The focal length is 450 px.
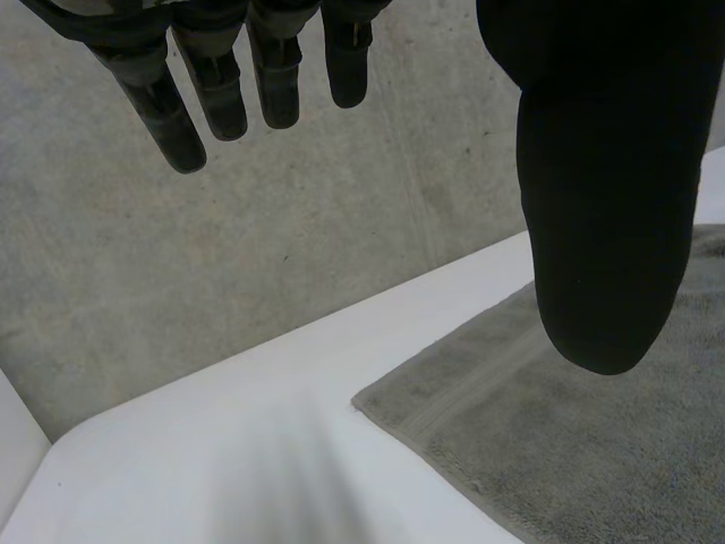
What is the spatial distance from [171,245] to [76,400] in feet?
0.763

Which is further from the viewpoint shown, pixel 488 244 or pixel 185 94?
pixel 488 244

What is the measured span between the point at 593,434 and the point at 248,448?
0.285m

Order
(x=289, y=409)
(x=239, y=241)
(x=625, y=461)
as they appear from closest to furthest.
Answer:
(x=625, y=461), (x=289, y=409), (x=239, y=241)

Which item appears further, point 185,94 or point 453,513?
point 185,94

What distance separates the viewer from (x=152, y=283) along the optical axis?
560mm

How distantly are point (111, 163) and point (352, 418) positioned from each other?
1.321 feet

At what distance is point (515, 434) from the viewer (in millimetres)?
311

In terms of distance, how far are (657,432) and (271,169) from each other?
0.488 meters

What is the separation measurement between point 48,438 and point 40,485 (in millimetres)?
101

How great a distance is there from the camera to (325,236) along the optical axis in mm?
621

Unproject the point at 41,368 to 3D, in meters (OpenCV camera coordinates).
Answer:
(-0.394, 0.114, 0.538)

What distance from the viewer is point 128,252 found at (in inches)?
21.36

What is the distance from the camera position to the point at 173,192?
0.544 m

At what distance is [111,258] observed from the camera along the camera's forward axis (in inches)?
21.20

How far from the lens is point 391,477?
1.038 feet

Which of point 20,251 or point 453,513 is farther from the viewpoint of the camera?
point 20,251

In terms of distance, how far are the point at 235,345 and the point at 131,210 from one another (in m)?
0.217

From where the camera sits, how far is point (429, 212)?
0.665 metres

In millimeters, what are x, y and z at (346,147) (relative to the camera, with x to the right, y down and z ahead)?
(-24, -173, 603)

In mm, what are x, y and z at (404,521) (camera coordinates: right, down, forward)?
(26, 155, 278)

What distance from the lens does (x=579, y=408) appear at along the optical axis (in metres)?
0.316

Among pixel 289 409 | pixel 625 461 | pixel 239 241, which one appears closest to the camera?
pixel 625 461
